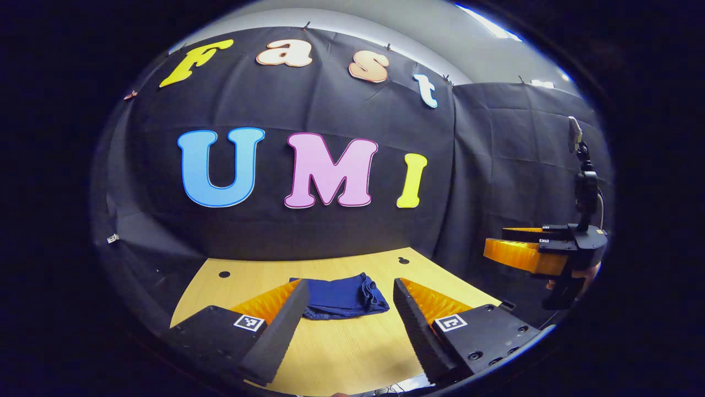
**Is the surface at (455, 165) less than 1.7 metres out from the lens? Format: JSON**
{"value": true}

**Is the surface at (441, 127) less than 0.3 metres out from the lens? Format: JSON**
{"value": false}

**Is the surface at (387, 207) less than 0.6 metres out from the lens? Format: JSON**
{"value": false}

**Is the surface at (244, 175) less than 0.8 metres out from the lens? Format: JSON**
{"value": true}

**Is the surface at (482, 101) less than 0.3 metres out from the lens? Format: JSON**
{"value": false}

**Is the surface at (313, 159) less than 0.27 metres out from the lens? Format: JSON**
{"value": false}

